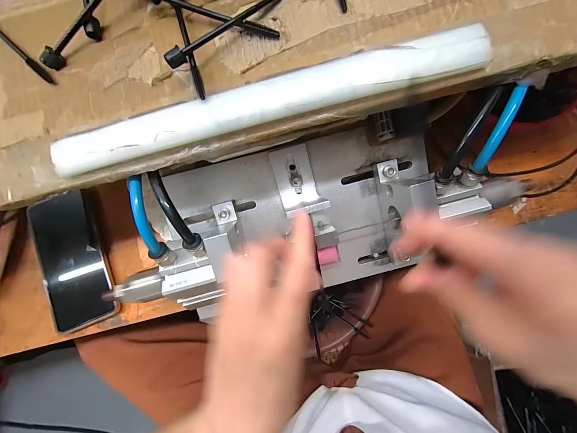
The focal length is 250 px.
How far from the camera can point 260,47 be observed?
0.18m

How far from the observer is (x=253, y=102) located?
0.16 meters

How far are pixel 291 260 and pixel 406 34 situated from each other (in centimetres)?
17.2

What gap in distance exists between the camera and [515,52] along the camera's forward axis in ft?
0.53

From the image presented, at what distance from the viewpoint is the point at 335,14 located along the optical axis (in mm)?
175

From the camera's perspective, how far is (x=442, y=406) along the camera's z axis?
12.72 inches

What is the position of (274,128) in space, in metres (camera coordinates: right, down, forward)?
(-0.010, -0.060, 0.169)

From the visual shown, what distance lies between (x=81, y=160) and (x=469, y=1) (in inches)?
11.11

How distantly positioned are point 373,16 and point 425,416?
430mm

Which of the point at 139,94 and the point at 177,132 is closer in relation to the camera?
the point at 177,132

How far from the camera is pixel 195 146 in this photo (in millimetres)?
172

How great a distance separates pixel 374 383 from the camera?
0.36 m

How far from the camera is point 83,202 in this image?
1.042ft

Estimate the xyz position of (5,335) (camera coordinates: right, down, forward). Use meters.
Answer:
(-0.347, 0.146, 0.304)

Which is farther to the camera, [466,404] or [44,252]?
[466,404]

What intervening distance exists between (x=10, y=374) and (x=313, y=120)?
1.67 m

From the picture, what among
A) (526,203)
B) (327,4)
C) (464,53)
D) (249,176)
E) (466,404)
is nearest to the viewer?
(464,53)

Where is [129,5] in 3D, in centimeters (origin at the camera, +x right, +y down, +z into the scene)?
(-11.9, -15.8, 18.6)

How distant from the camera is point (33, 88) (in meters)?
0.18

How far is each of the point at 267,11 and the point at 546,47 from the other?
18.8 centimetres

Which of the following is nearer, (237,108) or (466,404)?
(237,108)

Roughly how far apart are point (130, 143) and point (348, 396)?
367mm

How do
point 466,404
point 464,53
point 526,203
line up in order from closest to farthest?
point 464,53
point 526,203
point 466,404
